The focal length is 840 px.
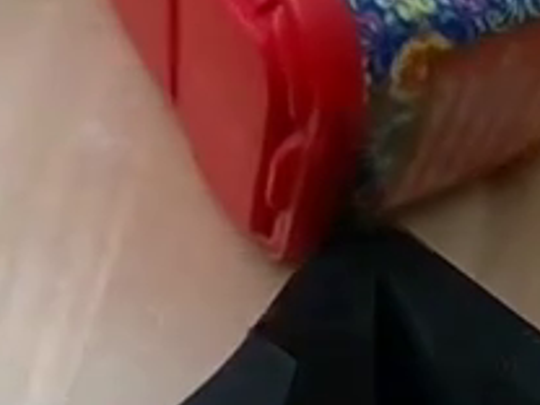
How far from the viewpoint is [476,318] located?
78 mm

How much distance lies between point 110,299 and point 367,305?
3.5cm

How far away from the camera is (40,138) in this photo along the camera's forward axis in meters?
0.11

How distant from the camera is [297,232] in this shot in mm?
94

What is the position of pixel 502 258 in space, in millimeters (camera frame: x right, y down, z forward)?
(30, 7, 109)

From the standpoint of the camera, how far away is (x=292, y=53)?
0.249 ft

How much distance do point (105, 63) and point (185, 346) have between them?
43 mm

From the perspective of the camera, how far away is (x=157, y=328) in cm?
10.2

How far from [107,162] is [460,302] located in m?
0.05

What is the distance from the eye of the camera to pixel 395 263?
9.2cm

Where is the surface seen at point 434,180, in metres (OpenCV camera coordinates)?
(0.020, -0.003, 0.101)

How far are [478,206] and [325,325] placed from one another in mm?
45

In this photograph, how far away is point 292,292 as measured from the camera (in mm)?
84

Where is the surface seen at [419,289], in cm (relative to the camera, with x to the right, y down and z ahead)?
(1.5, 0.9, 8.5)

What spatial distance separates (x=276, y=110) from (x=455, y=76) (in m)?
0.02

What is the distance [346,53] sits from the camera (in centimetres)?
7.5

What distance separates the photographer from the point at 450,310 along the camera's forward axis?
80 millimetres

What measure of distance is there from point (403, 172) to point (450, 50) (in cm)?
1.9
